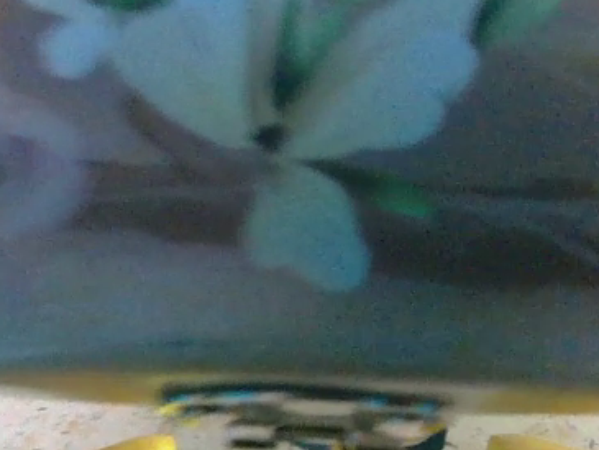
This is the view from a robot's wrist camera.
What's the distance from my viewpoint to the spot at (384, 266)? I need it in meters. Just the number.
0.049
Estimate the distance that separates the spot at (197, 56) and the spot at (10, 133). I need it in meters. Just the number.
0.016
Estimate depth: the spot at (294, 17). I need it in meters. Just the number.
0.050
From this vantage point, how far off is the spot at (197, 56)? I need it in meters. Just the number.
0.051
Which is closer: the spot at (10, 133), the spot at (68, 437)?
spot at (10, 133)
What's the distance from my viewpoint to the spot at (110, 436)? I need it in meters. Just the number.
0.130
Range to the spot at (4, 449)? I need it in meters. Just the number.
0.133
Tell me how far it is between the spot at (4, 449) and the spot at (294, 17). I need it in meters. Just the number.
0.120
